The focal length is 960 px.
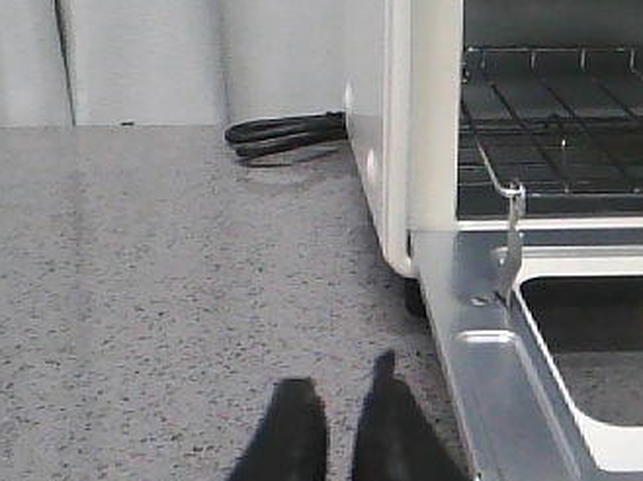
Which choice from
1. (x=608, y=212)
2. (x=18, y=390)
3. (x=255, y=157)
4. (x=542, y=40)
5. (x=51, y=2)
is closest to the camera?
(x=18, y=390)

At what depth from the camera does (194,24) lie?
0.650 m

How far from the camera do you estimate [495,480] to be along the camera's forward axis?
0.233 metres

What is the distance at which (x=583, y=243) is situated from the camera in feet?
1.154

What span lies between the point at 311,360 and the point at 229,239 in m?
0.128

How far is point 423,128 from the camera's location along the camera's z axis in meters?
0.342

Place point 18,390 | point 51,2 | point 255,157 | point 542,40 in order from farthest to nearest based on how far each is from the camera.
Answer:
point 51,2, point 255,157, point 542,40, point 18,390

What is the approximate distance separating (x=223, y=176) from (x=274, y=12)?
0.165 m

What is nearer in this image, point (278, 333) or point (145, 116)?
point (278, 333)

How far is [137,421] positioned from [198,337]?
0.060m

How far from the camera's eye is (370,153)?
15.35 inches

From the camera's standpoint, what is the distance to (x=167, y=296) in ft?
1.352

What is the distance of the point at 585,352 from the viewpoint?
358 millimetres

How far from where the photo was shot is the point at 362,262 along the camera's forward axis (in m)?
0.441

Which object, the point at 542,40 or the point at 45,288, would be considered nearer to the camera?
the point at 45,288

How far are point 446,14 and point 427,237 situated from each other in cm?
8.2

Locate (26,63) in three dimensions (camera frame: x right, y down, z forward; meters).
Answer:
(-0.197, -0.119, 0.645)

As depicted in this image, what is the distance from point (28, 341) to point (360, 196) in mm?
211

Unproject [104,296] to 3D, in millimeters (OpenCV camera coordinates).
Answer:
(-92, 23, 413)

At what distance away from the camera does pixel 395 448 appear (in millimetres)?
95

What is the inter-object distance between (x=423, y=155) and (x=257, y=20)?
35.6cm

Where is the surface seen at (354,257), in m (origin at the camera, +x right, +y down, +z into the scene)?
(0.015, 0.008, 0.449)

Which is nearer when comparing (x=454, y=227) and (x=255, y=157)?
(x=454, y=227)
